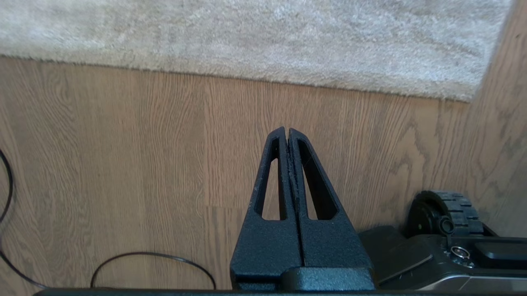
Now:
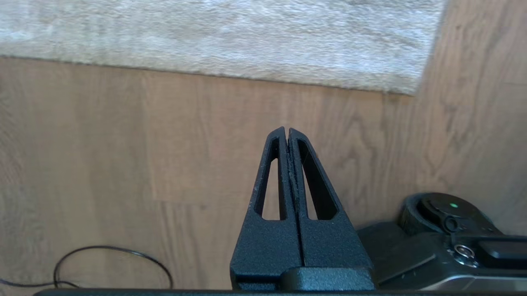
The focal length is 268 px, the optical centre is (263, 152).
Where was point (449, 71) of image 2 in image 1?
[506, 79]
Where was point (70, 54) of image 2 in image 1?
[138, 61]
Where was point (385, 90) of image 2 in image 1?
[443, 97]
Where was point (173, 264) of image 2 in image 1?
[219, 270]
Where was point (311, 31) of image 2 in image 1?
[376, 40]
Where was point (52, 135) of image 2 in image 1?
[110, 140]
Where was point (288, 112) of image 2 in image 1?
[346, 118]
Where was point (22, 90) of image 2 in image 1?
[86, 96]
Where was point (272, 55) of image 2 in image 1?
[336, 63]
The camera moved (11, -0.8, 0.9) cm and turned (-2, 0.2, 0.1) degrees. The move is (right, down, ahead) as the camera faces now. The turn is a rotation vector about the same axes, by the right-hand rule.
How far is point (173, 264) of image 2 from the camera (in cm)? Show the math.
Same point in image 1: (219, 270)
Lens distortion: small
Corrected for the turn = (219, 270) rotated by (2, -0.2, -0.1) degrees = (219, 259)
Shift in x = 219 − 173 = 46 px
Pixels from centre = 219 − 263 = -44 px
Depth = (focal length × move right − pixels from centre × move ahead) / shift = (268 × 11 − (-44) × 0.9) / 46 = (2948 − (-39.6)) / 46 = 2987.6 / 46 = 64.9 cm
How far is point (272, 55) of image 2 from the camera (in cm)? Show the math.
Same point in image 1: (336, 63)
Lens distortion: small
Corrected for the turn = (336, 63) rotated by (2, -0.2, -0.1) degrees = (336, 52)
Shift in x = 336 − 272 = 64 px
Pixels from centre = 336 − 263 = 73 px
Depth = (focal length × move right − pixels from centre × move ahead) / shift = (268 × 11 − 73 × 0.9) / 64 = (2948 − 65.7) / 64 = 2882.3 / 64 = 45.0 cm
